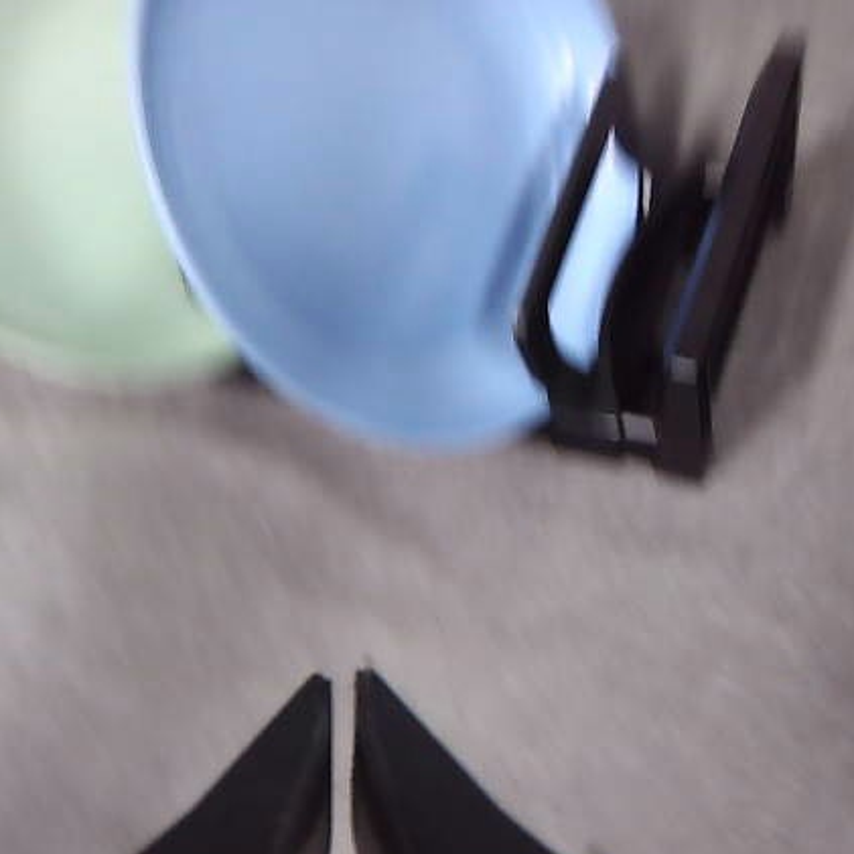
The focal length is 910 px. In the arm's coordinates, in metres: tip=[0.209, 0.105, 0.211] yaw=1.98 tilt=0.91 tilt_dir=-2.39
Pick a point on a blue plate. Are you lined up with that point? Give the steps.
Blue plate: pixel (364, 203)
Where the gripper would land, going straight down: (581, 844)
Offset right in the picture: about -0.037 m
Offset up in the picture: about 0.195 m
Picture right, in the arm's axes = (cos(yaw), sin(yaw)) = (cos(1.98), sin(1.98)) = (-0.398, 0.917)
Picture up, in the arm's axes = (-sin(yaw), cos(yaw)) = (-0.917, -0.398)
Move = offset right * picture right + offset up * picture up = -0.037 * (-0.398, 0.917) + 0.195 * (-0.917, -0.398) = (-0.164, -0.112) m
Target = tip + move = (0.209, 0.105) + (-0.164, -0.112) = (0.045, -0.007) m
Length of the move = sqrt((-0.164)^2 + (-0.112)^2) = 0.199 m
Lined up (within 0.02 m)? 0.199 >= 0.02, so no
